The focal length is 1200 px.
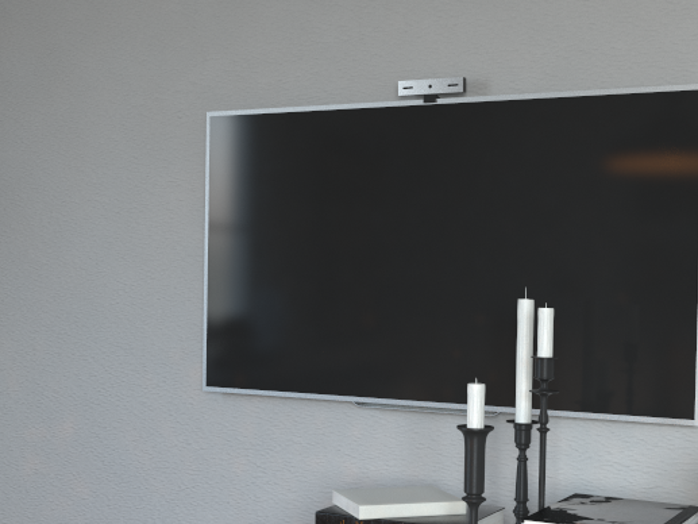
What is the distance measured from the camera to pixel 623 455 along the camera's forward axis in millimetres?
2224

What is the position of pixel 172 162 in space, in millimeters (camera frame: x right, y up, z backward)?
(-398, 222, -2704)

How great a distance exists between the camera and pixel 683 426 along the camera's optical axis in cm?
217

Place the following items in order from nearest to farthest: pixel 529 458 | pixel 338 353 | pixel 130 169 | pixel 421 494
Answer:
pixel 421 494 < pixel 529 458 < pixel 338 353 < pixel 130 169

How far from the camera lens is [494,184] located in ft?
7.58

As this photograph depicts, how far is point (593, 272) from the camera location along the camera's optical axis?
222cm

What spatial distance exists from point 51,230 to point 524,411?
4.39 feet

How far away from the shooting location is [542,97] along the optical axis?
2.27 metres

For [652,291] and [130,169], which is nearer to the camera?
[652,291]

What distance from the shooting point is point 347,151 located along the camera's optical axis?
2.46 metres

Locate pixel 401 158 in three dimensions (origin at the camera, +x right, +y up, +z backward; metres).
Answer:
(0.10, 0.21, -2.40)

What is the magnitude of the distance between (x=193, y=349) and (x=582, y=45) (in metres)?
1.07

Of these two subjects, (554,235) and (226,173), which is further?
(226,173)

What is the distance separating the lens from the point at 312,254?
8.17 ft

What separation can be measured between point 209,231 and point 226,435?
0.45 m

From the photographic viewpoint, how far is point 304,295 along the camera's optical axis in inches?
98.3

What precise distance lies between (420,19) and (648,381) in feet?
2.79

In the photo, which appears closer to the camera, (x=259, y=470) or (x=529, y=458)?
(x=529, y=458)

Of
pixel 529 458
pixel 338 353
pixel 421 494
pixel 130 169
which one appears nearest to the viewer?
pixel 421 494

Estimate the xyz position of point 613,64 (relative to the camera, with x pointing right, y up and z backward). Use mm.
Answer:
(492, 367, -2250)

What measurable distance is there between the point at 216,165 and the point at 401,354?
23.4 inches

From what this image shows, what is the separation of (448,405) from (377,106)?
2.03 ft

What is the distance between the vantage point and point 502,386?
90.3 inches
